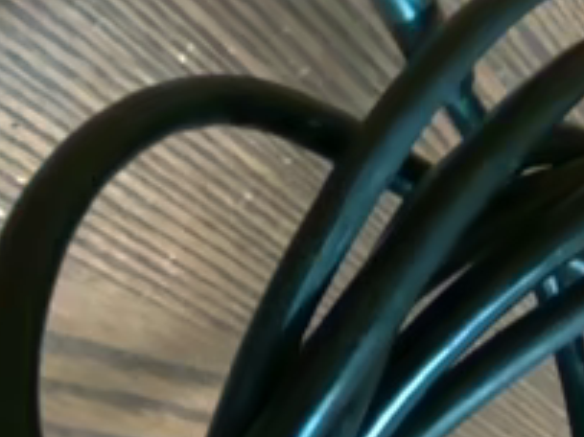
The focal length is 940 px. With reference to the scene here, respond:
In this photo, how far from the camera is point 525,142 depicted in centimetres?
9.5

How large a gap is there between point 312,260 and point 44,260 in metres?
0.024

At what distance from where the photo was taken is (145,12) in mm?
155

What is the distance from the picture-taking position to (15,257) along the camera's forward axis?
77 millimetres

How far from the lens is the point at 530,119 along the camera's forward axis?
9.7cm

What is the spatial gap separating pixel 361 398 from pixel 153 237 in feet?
0.343

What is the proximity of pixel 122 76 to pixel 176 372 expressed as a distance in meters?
0.070

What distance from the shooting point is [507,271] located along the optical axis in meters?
0.090

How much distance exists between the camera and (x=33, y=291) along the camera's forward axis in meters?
0.075

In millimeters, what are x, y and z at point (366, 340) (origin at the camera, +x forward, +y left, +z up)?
(80, -6, -11)

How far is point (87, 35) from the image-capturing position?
0.499ft

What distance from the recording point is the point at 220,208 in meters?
0.183

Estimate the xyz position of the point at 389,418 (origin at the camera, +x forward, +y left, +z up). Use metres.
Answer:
(0.084, -0.009, -0.018)

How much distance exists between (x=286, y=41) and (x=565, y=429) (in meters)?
0.175

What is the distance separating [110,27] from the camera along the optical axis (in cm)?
15.3

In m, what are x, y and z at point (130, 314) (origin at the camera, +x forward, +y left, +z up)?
(0.185, 0.032, -0.019)
